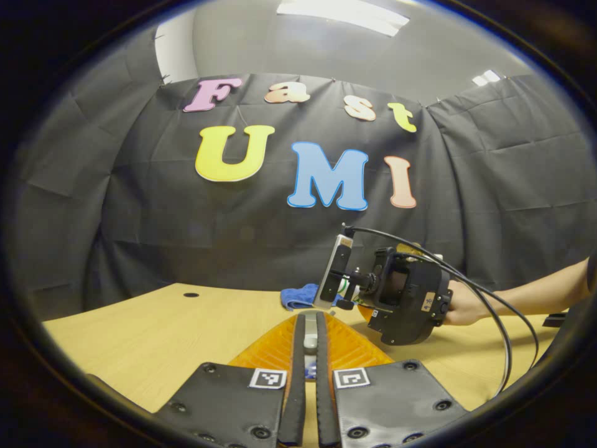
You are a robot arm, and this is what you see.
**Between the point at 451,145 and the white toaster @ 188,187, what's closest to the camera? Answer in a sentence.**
I can't see the white toaster here.

**Estimate depth: the point at 333,225. Answer in a sentence.**
From the viewpoint of this photo, the point at 333,225 is 843 mm away.

**Could you figure out which of the blue cloth @ 299,296 and the point at 270,149 is farther away? Answer in a sentence.**
In terms of distance to the camera, between the blue cloth @ 299,296 and the point at 270,149 the larger belongs to the point at 270,149.

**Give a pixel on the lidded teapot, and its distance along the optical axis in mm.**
I can't see the lidded teapot here.

